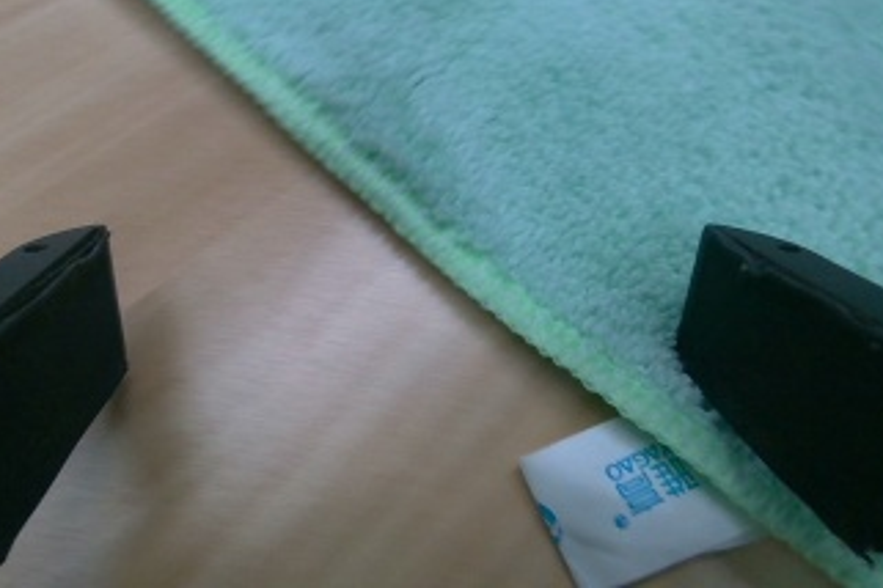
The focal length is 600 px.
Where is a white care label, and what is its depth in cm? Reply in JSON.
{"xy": [631, 512], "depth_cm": 8.6}
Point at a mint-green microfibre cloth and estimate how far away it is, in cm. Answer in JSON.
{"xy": [576, 92], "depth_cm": 10.8}
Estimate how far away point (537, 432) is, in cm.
9.4
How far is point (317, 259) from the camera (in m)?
0.106
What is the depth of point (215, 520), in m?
0.090
